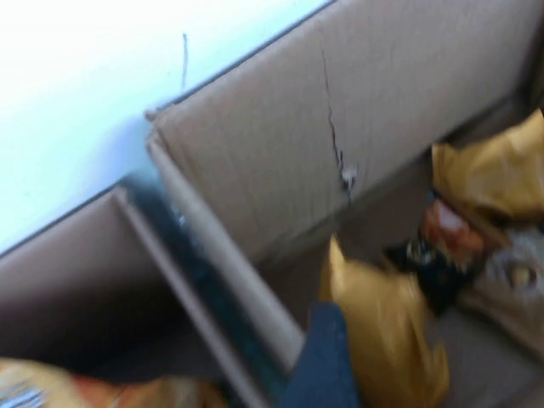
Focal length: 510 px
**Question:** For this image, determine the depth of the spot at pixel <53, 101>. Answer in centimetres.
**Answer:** Approx. 18.2 cm.

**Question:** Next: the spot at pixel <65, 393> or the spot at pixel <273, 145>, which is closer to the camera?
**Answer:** The spot at pixel <65, 393>.

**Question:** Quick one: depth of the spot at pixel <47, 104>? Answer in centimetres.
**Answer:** Approx. 18.1 cm.

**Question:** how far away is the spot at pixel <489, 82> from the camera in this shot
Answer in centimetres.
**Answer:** Approx. 36.0 cm.

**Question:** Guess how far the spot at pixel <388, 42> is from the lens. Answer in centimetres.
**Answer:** Approx. 25.3 cm.

